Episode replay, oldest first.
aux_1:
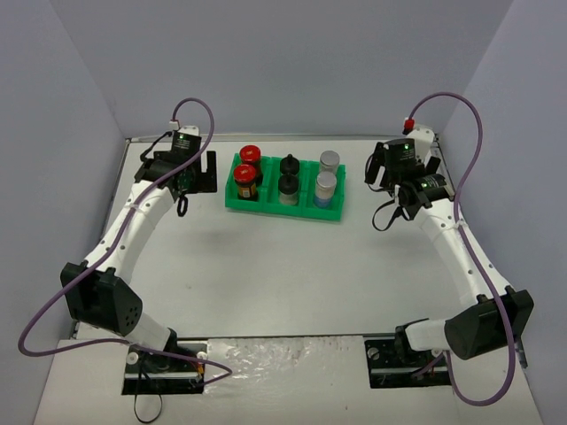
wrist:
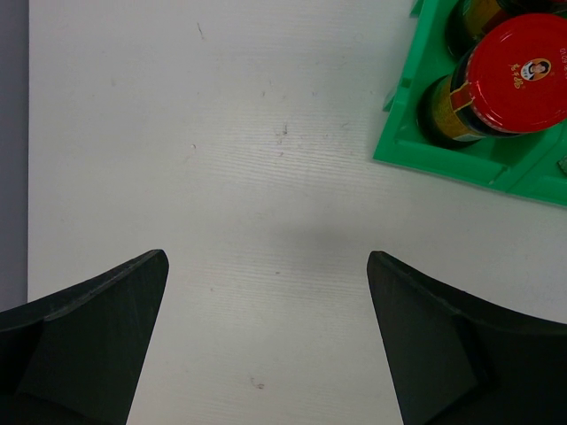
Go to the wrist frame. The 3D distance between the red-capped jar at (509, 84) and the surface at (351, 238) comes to 19 cm.
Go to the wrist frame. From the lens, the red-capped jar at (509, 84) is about 20 cm away.
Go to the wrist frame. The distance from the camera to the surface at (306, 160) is 35 cm.
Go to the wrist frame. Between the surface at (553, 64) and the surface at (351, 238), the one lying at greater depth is the surface at (351, 238).
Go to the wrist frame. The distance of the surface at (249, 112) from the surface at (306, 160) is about 8 cm.
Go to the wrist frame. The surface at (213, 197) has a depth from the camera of 36 cm.
